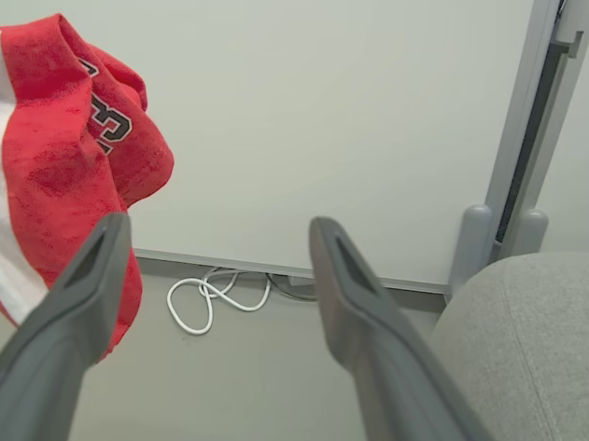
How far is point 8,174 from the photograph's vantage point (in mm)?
166

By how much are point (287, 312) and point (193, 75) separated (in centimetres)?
46.1

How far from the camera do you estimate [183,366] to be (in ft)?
2.434

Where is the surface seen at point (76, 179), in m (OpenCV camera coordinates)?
(-0.091, -0.017, 0.178)

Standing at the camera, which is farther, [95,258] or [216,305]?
[216,305]

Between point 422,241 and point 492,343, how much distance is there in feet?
1.378

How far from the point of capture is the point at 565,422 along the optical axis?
30.2cm

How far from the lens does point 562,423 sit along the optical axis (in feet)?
0.993

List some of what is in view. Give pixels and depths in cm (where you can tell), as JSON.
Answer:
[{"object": "white cable", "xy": [210, 290]}, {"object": "held garment", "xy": [49, 154], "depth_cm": 16.8}]

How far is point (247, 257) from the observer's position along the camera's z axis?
864 mm

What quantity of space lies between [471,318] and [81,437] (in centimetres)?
54.1

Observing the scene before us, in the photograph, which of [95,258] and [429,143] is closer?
[95,258]

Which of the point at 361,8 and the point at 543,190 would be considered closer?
the point at 361,8

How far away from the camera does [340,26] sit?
63.9 centimetres

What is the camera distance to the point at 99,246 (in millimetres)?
90

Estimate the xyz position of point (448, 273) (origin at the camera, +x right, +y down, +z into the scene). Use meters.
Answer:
(0.259, 0.090, 0.828)

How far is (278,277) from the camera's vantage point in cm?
95.5

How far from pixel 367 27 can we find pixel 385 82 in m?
0.082
